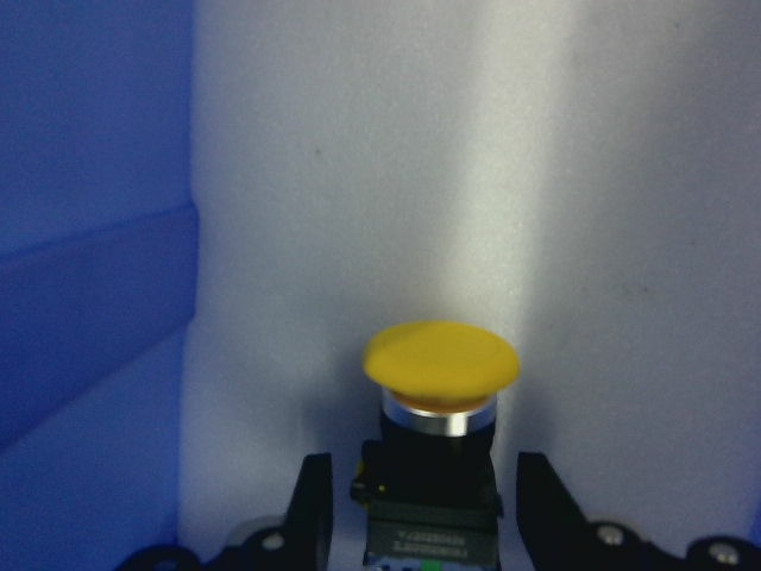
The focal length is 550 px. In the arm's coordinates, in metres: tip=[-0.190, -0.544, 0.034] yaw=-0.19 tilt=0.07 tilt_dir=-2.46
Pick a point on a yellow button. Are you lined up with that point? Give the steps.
Yellow button: pixel (436, 363)
Spot straight below the gripper: (423, 484)
Offset right in the picture ~ 0.003 m
Offset up in the picture ~ 0.040 m
Picture right, in the arm's axes = (cos(yaw), sin(yaw)) = (cos(-0.19), sin(-0.19)) = (0.982, -0.189)
Picture up, in the arm's axes = (-sin(yaw), cos(yaw)) = (0.189, 0.982)
Move = offset right * picture right + offset up * picture up = 0.003 * (0.982, -0.189) + 0.040 * (0.189, 0.982) = (0.011, 0.039) m
New position = tip + move = (-0.190, -0.544) + (0.011, 0.039) = (-0.179, -0.505) m
Length of the move = sqrt(0.011**2 + 0.039**2) = 0.041 m
Lined up (within 0.02 m)? 0.041 >= 0.02, so no
